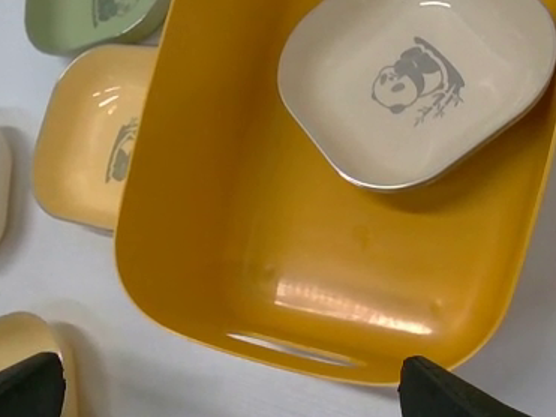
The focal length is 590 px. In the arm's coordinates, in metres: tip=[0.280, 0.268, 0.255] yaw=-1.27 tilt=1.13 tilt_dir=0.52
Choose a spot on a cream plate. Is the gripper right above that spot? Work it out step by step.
Cream plate: at (429, 50)
Where the gripper would land: (360, 390)
Gap right in the image ≈ 0.027 m
Gap up in the image ≈ 0.219 m
Image right, in the arm's axes = (cos(yaw), sin(yaw)) = (cos(-1.27), sin(-1.27)) = (0.296, -0.955)
Image up, in the arm's axes = (-sin(yaw), cos(yaw)) = (0.955, 0.296)
Move = gap right · image right + gap up · image up = 0.027 · (0.296, -0.955) + 0.219 · (0.955, 0.296) = (0.217, 0.039) m
Goal = tip + move = (0.280, 0.268) + (0.217, 0.039) = (0.497, 0.307) m
Length of the move = √(0.217² + 0.039²) = 0.220 m
Lined up (within 0.02 m)? 0.220 ≥ 0.02, so no
